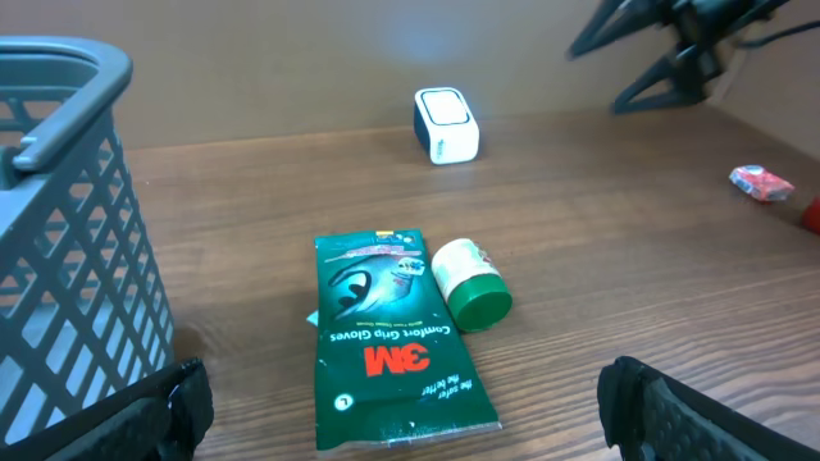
The distance between the lens and the green lid is 16.6 in.
The gap from the gripper tips to the packet at x=400, y=389 is around 10.3 in.
The lateral correction needed for the green lid is to the right.
